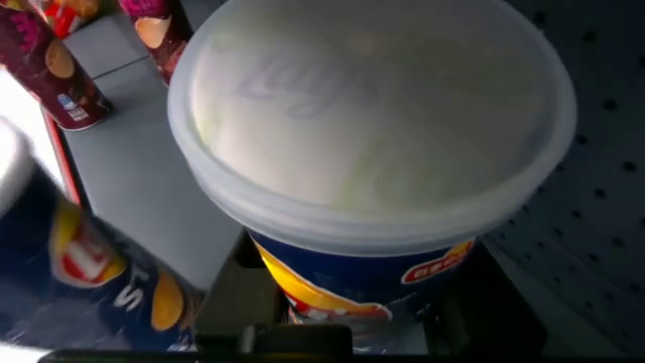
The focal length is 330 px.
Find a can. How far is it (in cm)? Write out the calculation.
Pixel: (38, 61)
Edge pixels: (21, 84), (66, 47)
Size in pixels = √((66 - 21)² + (84 - 47)²) = 58 px
Actual size ≈ 6.1 cm
Distance = focal length × actual size / size in pixels = 330 × 6.1 / 58 = 34.7 cm
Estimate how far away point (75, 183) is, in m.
0.368
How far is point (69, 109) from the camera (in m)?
0.391
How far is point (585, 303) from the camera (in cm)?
24.9
